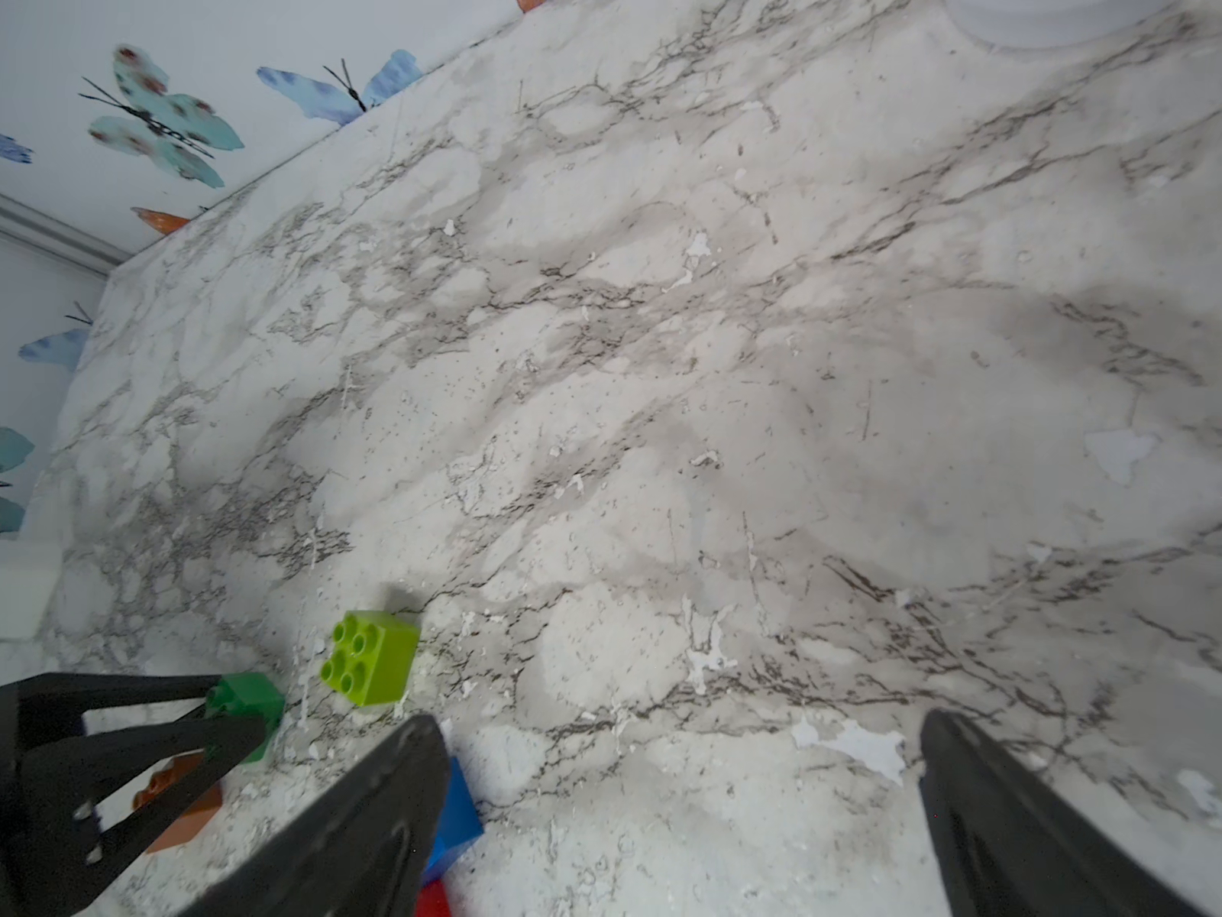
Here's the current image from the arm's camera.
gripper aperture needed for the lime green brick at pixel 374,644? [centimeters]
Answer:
3.7 cm
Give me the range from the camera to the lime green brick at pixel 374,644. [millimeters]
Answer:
229 mm
